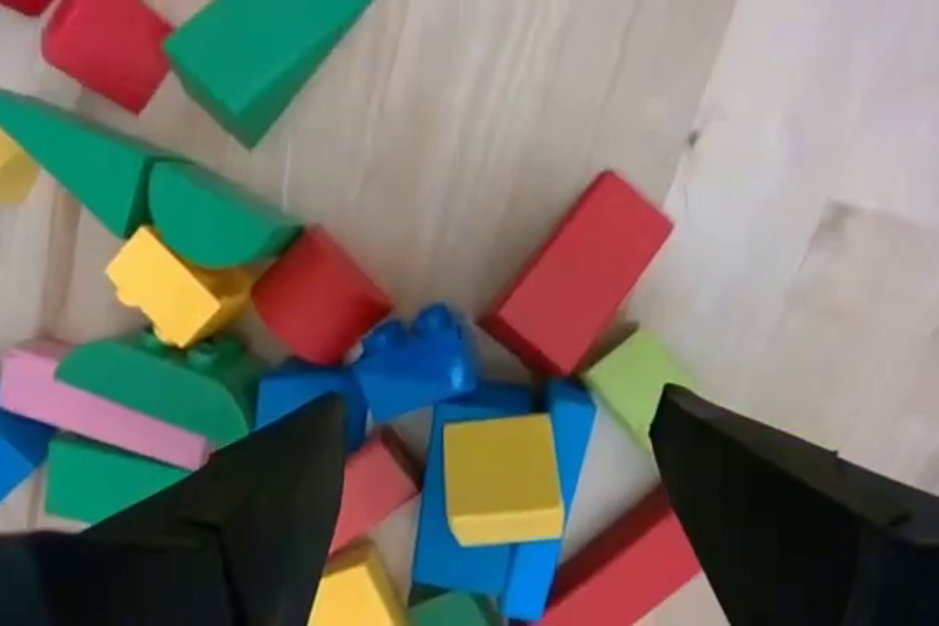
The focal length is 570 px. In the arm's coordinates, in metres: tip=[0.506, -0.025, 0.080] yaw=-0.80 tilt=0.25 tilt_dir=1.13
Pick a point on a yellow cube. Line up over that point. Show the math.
Yellow cube: pixel (499, 451)
Where the gripper would land: (498, 345)
Offset right in the image ≈ 0.000 m
Offset up in the image ≈ -0.024 m
Image right, in the arm's axes = (cos(yaw), sin(yaw)) = (cos(-0.80), sin(-0.80)) = (0.697, -0.717)
Image up, in the arm's axes = (-sin(yaw), cos(yaw)) = (0.717, 0.697)
Move = offset right × image right + offset up × image up = 0.000 × (0.697, -0.717) + (-0.024) × (0.717, 0.697) = (-0.017, -0.017) m
Goal = tip + move = (0.506, -0.025) + (-0.017, -0.017) = (0.489, -0.042) m
Length of the move = √((-0.017)² + (-0.017)²) = 0.024 m
Already lined up (within 0.02 m)? 0.024 ≥ 0.02, so no
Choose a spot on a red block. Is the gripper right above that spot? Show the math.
Red block: pixel (550, 313)
Where the gripper would land: (498, 345)
Offset right in the image ≈ 0.014 m
Offset up in the image ≈ 0.012 m
Image right, in the arm's axes = (cos(yaw), sin(yaw)) = (cos(-0.80), sin(-0.80)) = (0.697, -0.717)
Image up, in the arm's axes = (-sin(yaw), cos(yaw)) = (0.717, 0.697)
Move = offset right × image right + offset up × image up = 0.014 × (0.697, -0.717) + 0.012 × (0.717, 0.697) = (0.018, -0.002) m
Goal = tip + move = (0.506, -0.025) + (0.018, -0.002) = (0.524, -0.027) m
Length of the move = √(0.018² + (-0.002)²) = 0.018 m
Lined up (within 0.02 m)? 0.018 < 0.02, so yes
